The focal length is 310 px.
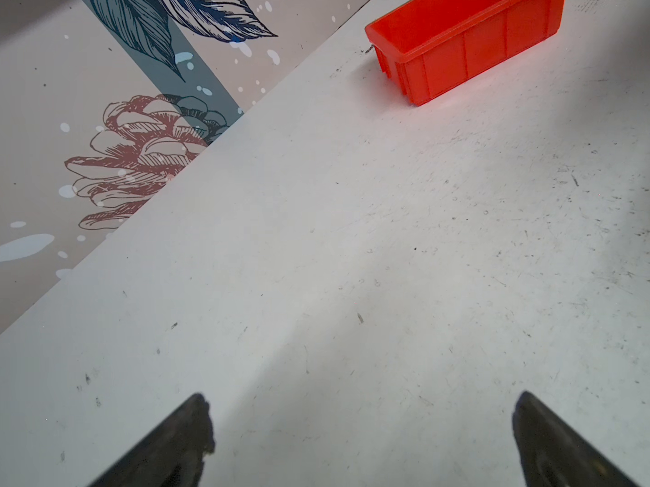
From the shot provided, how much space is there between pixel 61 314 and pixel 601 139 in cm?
60.1

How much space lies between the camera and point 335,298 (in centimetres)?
25.0

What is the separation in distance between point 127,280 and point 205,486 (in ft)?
0.876

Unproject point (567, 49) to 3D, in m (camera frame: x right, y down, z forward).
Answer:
(0.256, -0.192, 0.288)

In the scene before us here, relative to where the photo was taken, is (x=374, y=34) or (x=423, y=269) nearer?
(x=423, y=269)

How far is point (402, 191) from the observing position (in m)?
0.281

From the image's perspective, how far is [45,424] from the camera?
1.050 ft

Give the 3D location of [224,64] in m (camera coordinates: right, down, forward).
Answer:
(-0.172, -0.292, 0.544)

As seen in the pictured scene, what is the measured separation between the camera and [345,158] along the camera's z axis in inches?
13.71

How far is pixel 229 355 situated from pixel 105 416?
12.4cm

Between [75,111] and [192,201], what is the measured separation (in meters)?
0.202

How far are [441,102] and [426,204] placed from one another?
0.468 feet

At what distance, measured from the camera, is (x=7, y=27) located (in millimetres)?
396

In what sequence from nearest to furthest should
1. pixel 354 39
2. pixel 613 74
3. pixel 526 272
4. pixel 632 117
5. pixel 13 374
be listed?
1. pixel 526 272
2. pixel 632 117
3. pixel 613 74
4. pixel 13 374
5. pixel 354 39

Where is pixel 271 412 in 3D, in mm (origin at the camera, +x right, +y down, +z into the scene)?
(-35, 109, 222)

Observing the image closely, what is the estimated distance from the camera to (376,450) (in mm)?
180

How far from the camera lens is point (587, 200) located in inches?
7.77

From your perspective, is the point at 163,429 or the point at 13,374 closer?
the point at 163,429

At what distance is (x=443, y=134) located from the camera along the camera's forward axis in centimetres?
29.9

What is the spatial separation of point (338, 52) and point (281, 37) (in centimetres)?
13.2

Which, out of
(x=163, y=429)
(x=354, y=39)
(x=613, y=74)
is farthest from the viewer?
(x=354, y=39)

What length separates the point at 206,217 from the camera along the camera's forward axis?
1.325ft
